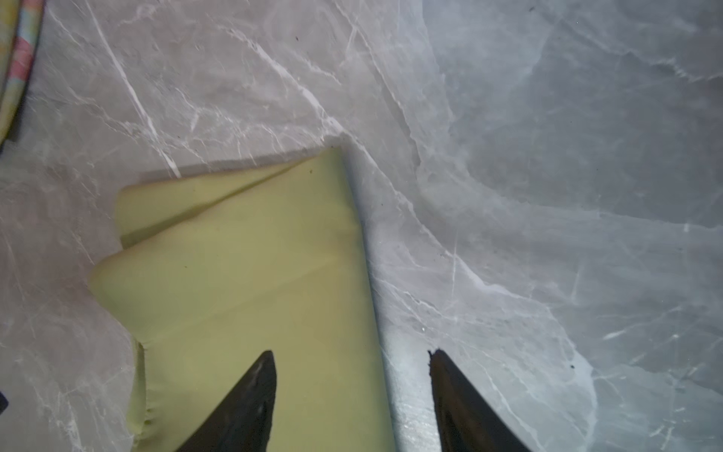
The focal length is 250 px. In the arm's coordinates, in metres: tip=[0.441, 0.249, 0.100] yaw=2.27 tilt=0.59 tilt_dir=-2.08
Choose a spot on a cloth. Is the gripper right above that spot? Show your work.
Cloth: pixel (237, 275)
Where the gripper would land: (383, 309)
Error right in the image ~ -0.105 m
Error up in the image ~ 0.020 m
Image right, in the arm's axes = (cos(yaw), sin(yaw)) = (cos(2.27), sin(2.27)) = (-0.644, 0.765)
Image up, in the arm's axes = (-sin(yaw), cos(yaw)) = (-0.765, -0.644)
Move = error right * image right + error up * image up = -0.105 * (-0.644, 0.765) + 0.020 * (-0.765, -0.644) = (0.052, -0.093) m
New position = tip + move = (0.441, 0.249) + (0.052, -0.093) = (0.493, 0.156) m
Distance to move = sqrt(0.052**2 + (-0.093)**2) = 0.107 m
Lined up (within 0.02 m)? 0.107 >= 0.02, so no
